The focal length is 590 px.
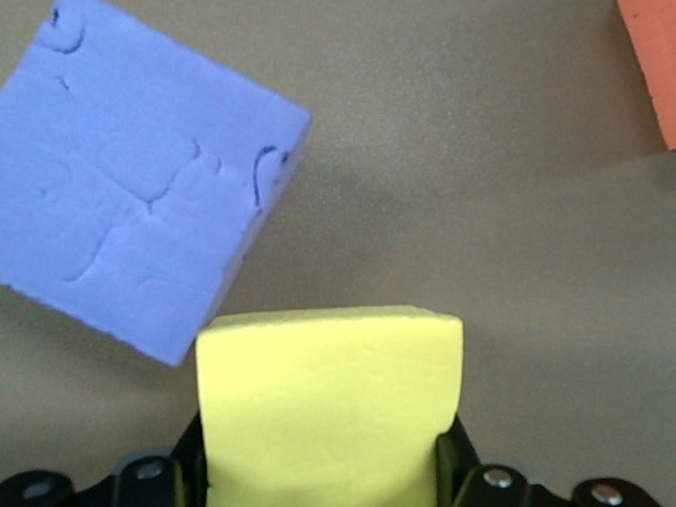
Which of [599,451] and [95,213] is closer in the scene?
[95,213]

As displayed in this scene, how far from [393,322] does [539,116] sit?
0.114 metres

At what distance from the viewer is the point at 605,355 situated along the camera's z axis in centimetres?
20.0

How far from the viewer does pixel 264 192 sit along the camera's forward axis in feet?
0.412

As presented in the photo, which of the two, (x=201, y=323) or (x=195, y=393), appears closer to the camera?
(x=201, y=323)

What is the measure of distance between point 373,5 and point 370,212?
0.232 feet

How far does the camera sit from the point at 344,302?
18.8cm

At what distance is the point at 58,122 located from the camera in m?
0.121

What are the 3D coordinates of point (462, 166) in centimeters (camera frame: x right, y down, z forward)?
(4.2, -2.9, 19.6)

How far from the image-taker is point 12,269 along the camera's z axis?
0.118m

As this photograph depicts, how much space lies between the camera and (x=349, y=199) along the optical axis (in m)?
0.190

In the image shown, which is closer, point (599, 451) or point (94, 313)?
point (94, 313)

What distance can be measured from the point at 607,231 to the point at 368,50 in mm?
105

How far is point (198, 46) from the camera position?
7.26 inches

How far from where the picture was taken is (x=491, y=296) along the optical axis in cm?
19.5

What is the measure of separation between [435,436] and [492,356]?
0.073 m

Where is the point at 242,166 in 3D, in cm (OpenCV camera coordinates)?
(-2.0, -1.9, 12.5)
